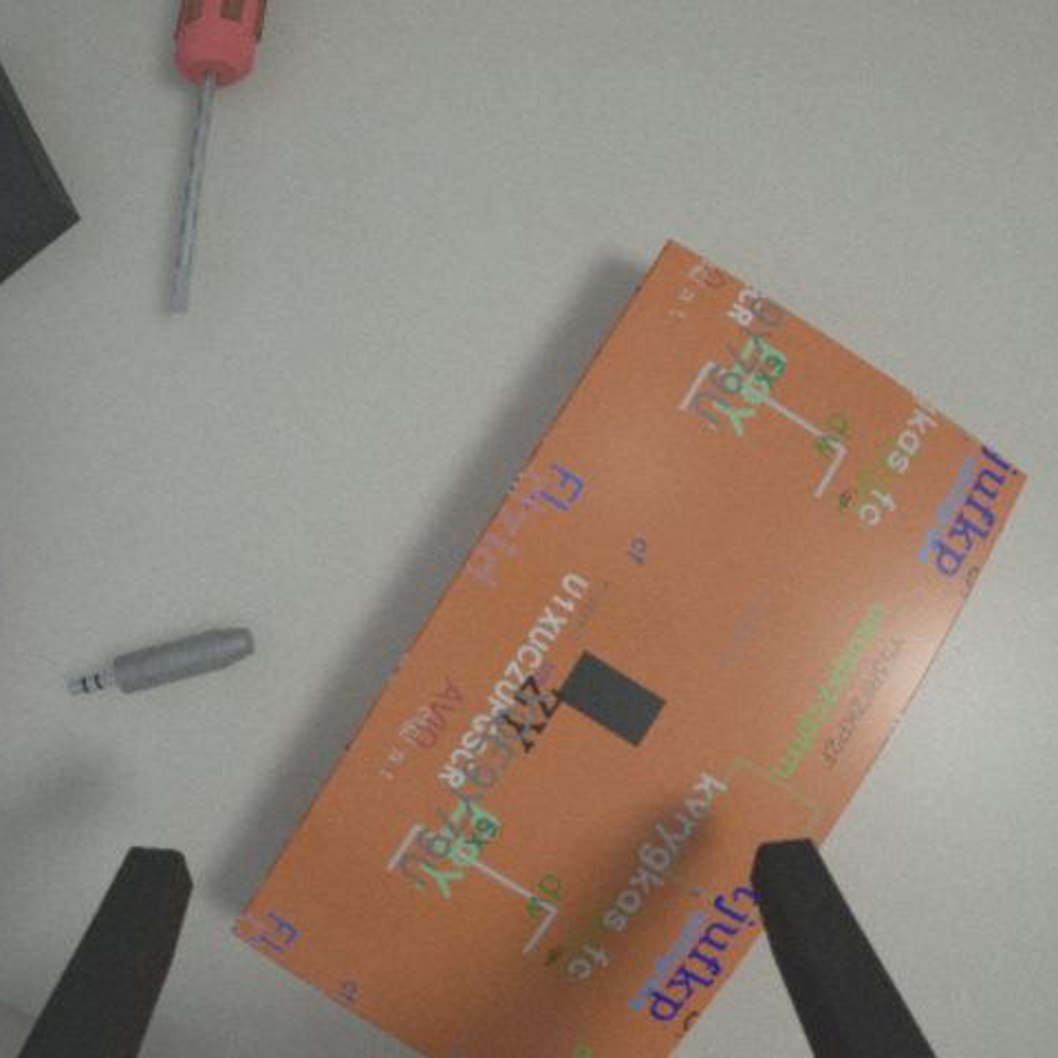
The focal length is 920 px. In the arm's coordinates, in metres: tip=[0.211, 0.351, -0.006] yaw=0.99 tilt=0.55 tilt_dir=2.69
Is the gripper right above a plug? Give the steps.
Plug: pixel (170, 662)
Spot straight below the gripper: (481, 836)
Offset right in the picture: about -0.066 m
Offset up in the picture: about 0.031 m
Picture right, in the arm's axes = (cos(yaw), sin(yaw)) = (cos(0.99), sin(0.99)) = (0.549, 0.836)
Picture up, in the arm's axes = (-sin(yaw), cos(yaw)) = (-0.836, 0.549)
Move = offset right * picture right + offset up * picture up = -0.066 * (0.549, 0.836) + 0.031 * (-0.836, 0.549) = (-0.062, -0.038) m
New position = tip + move = (0.211, 0.351) + (-0.062, -0.038) = (0.149, 0.313) m
Length of the move = sqrt((-0.062)^2 + (-0.038)^2) = 0.073 m
Lined up (within 0.02 m)? 0.073 >= 0.02, so no
